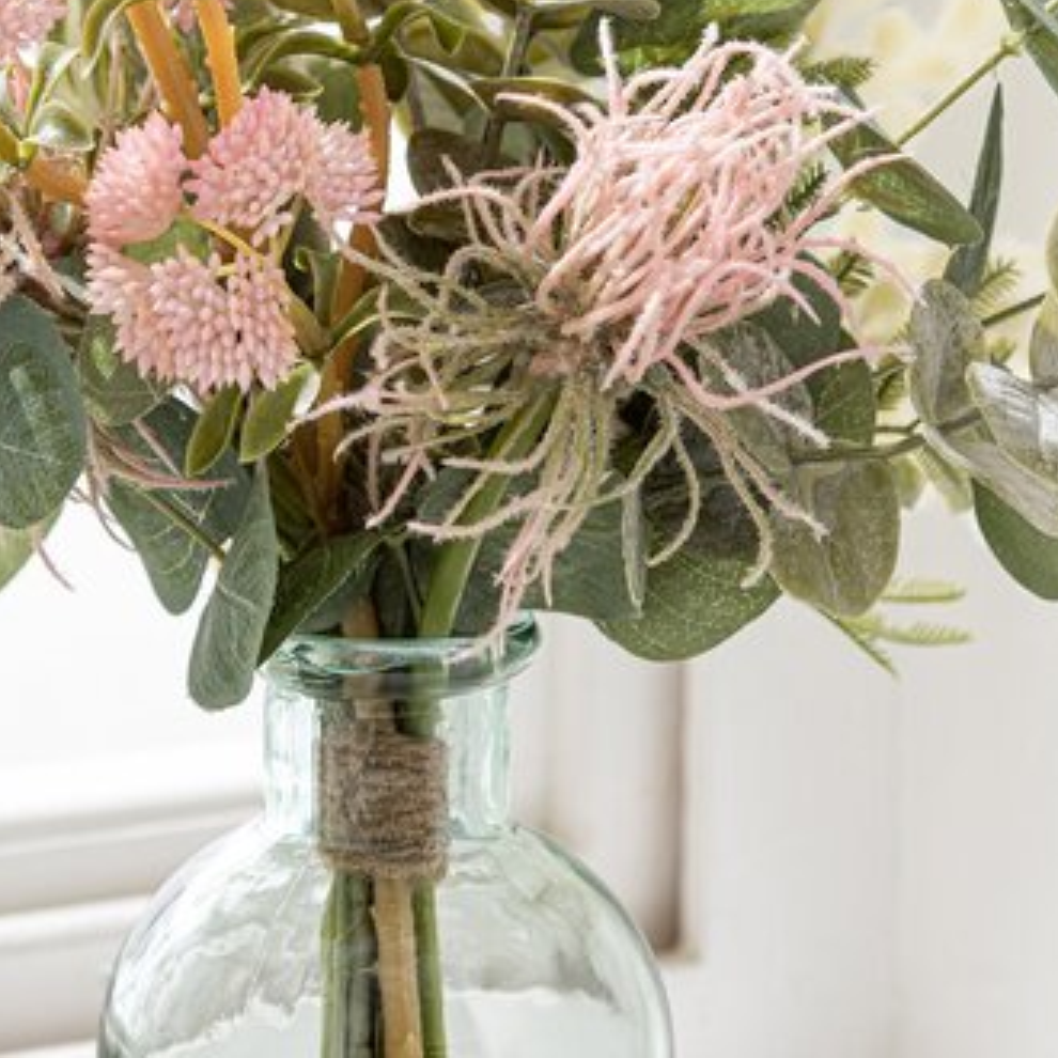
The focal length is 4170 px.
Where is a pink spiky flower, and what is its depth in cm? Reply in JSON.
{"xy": [620, 309], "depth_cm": 70.2}
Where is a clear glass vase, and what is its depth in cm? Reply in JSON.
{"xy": [389, 886], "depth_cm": 78.0}
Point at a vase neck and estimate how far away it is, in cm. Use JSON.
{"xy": [389, 742], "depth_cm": 78.3}
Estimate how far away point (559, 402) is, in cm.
72.0
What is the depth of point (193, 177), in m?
0.723
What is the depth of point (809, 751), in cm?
105.1
